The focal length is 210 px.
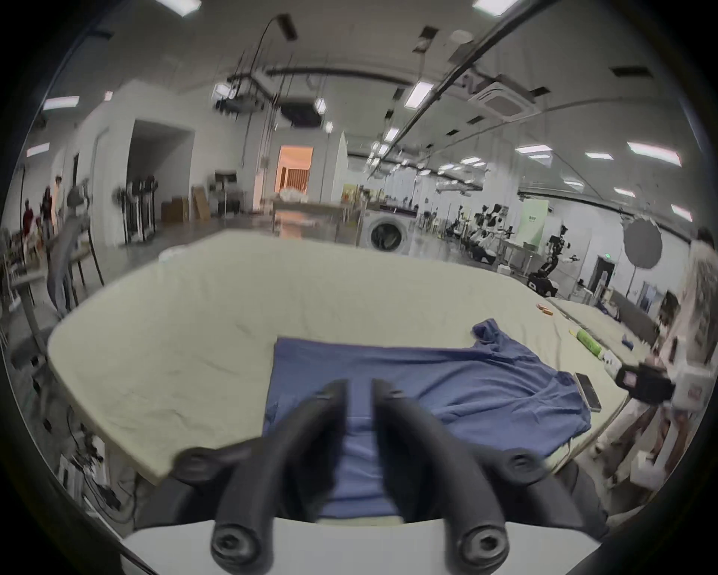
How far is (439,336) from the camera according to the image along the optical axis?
0.500 metres

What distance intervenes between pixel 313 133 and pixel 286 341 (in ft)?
24.854

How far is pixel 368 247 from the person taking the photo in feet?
7.800

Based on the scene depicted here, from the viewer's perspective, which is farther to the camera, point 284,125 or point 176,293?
point 284,125

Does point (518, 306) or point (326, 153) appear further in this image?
point (326, 153)

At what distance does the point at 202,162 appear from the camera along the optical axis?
380.3 cm

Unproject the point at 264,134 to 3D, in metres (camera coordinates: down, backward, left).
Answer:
(-4.856, -5.125, 3.008)

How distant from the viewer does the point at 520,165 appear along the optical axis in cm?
544.3

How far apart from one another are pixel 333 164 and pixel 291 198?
511.1 centimetres

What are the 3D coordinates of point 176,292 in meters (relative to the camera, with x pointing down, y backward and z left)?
(0.013, -0.424, 0.485)

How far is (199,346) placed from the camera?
0.307m

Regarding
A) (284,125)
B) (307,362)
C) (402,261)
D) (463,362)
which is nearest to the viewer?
(307,362)

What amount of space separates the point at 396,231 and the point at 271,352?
2228 mm

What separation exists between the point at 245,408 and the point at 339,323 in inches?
11.02

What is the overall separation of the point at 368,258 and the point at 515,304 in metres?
0.744

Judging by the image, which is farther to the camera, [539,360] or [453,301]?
[453,301]

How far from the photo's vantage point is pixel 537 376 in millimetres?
364

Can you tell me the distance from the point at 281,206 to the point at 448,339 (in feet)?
7.159

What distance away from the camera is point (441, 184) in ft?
25.817

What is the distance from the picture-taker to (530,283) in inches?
140.39

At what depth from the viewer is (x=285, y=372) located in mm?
310

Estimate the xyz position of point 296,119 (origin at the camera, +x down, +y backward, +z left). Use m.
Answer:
(-5.106, -4.939, 1.910)

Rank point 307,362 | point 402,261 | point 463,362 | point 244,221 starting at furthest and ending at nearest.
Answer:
1. point 244,221
2. point 402,261
3. point 463,362
4. point 307,362
